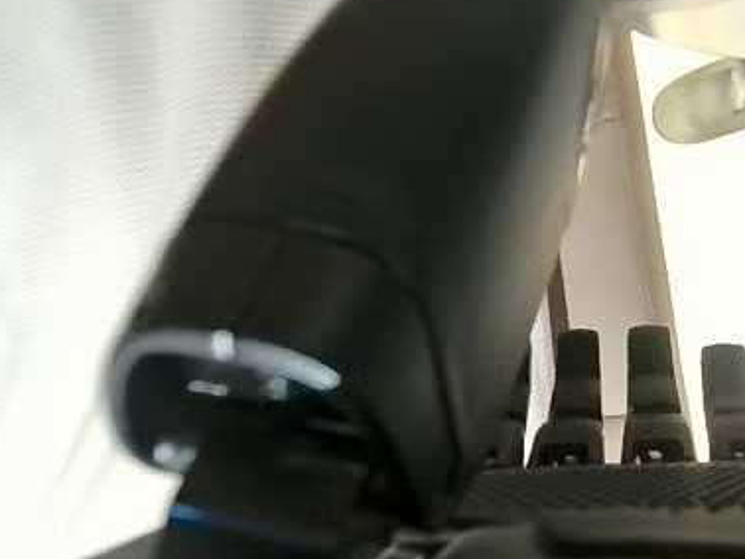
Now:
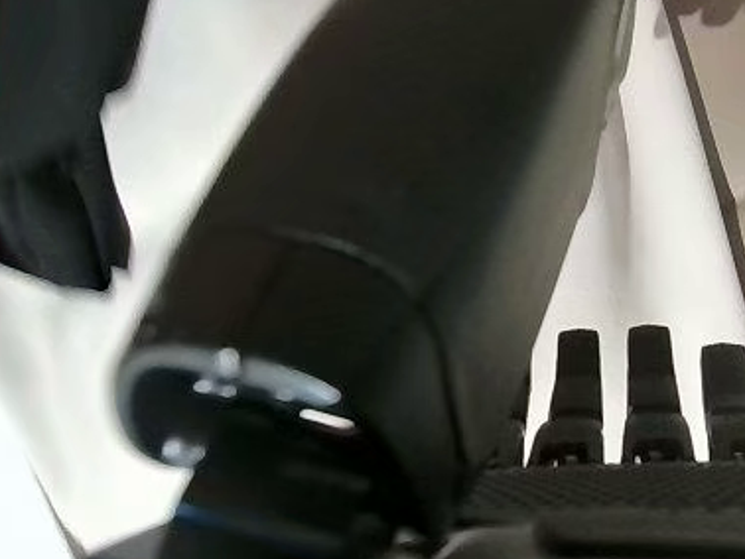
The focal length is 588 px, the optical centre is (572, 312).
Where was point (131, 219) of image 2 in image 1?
out of view
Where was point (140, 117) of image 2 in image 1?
out of view
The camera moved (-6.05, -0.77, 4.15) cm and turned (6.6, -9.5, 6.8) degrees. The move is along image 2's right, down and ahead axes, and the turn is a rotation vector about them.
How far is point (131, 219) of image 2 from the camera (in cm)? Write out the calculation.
Match in image 1: out of view, so can't triangulate
Estimated depth ≈ 38.3 cm
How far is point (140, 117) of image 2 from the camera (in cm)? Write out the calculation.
Match in image 1: out of view, so can't triangulate
Estimated depth ≈ 36.5 cm
